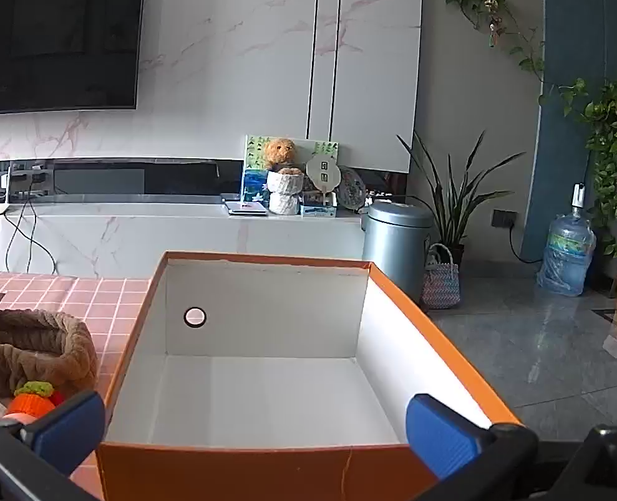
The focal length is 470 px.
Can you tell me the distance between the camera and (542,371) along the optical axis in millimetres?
1384

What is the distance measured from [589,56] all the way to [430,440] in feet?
9.10

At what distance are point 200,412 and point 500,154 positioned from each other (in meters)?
2.16

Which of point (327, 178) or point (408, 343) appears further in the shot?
point (327, 178)

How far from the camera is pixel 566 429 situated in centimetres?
107.0

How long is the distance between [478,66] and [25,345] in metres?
2.17

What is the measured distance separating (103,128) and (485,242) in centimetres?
185.5

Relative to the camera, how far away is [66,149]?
1.64 m

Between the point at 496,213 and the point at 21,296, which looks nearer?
the point at 21,296

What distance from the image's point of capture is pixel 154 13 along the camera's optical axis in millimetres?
1588

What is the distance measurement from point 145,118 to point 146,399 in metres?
1.60

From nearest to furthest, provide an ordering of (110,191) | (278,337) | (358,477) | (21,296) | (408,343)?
(358,477), (408,343), (278,337), (21,296), (110,191)

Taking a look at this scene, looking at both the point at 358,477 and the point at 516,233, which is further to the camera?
the point at 516,233

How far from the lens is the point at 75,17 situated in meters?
1.42

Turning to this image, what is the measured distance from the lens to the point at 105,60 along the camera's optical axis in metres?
1.50

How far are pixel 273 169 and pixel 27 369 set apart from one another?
60.22 inches

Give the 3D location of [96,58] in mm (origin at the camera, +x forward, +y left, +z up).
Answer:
(1488, 756, 726)

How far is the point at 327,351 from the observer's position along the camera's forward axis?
0.49 m

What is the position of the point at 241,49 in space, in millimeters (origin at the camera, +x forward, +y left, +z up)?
(1719, 247, 801)

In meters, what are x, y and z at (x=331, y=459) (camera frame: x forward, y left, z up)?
(0.186, -0.011, -0.089)

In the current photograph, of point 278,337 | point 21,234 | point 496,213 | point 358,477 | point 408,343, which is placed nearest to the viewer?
point 358,477

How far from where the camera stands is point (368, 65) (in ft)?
6.12

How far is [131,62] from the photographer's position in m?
1.53
